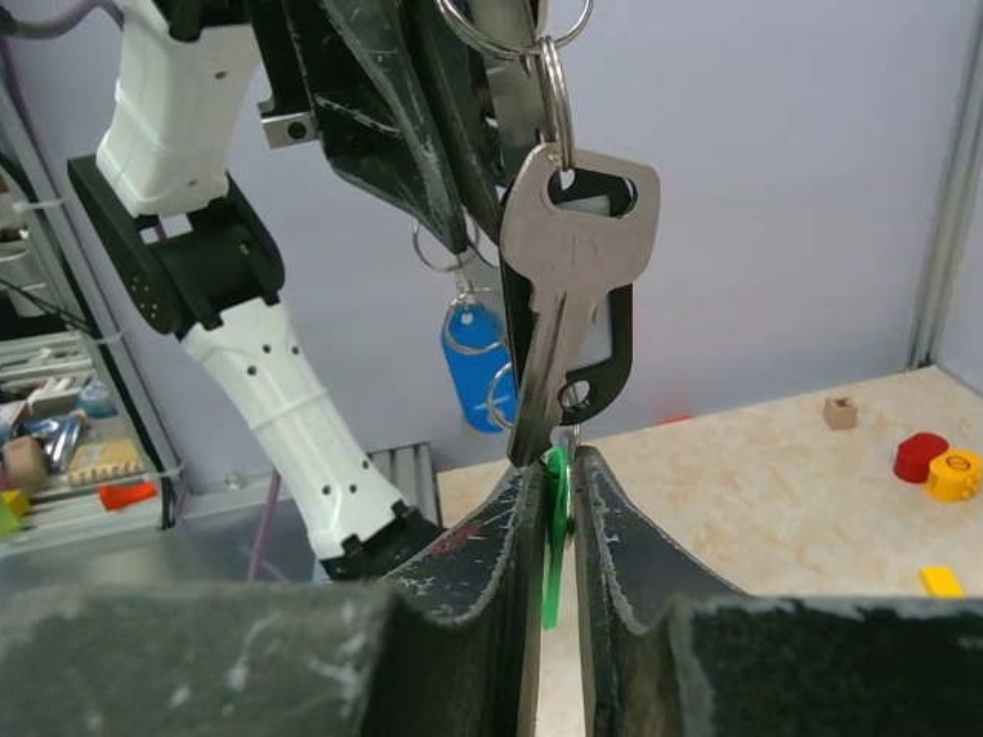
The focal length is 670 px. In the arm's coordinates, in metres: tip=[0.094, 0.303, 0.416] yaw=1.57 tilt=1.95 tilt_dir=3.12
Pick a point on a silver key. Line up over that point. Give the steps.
Silver key: pixel (581, 254)
Going straight down, the gripper lands: below the image
Offset right in the image ≈ 0.006 m
Offset up in the image ≈ -0.026 m (measured in the arm's xy plane; from this camera angle, the point appears above the landing spot)
Image right, in the arm's axes = (cos(yaw), sin(yaw)) = (cos(1.57), sin(1.57)) = (0.001, 1.000)
Image up, in the arm's axes = (-sin(yaw), cos(yaw)) = (-1.000, 0.001)
Move = offset right * image right + offset up * image up = 0.006 * (0.001, 1.000) + (-0.026) * (-1.000, 0.001) = (0.026, 0.006) m
Target = tip + move = (0.094, 0.303) + (0.026, 0.006) = (0.120, 0.309) m
Distance to move = sqrt(0.026^2 + 0.006^2) = 0.027 m
Lined up before moving (within 0.02 m)? 0.027 >= 0.02, so no
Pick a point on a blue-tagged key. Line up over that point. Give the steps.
Blue-tagged key: pixel (476, 356)
Going straight down, the gripper lands: below the image
Offset right in the image ≈ -0.033 m
Offset up in the image ≈ 0.087 m
Image right, in the arm's axes = (cos(yaw), sin(yaw)) = (cos(1.57), sin(1.57)) = (0.001, 1.000)
Image up, in the arm's axes = (-sin(yaw), cos(yaw)) = (-1.000, 0.001)
Move = offset right * image right + offset up * image up = -0.033 * (0.001, 1.000) + 0.087 * (-1.000, 0.001) = (-0.087, -0.033) m
Target = tip + move = (0.094, 0.303) + (-0.087, -0.033) = (0.007, 0.270) m
Distance to move = sqrt((-0.087)^2 + (-0.033)^2) = 0.093 m
Lined up before moving (within 0.02 m)? 0.093 >= 0.02, so no
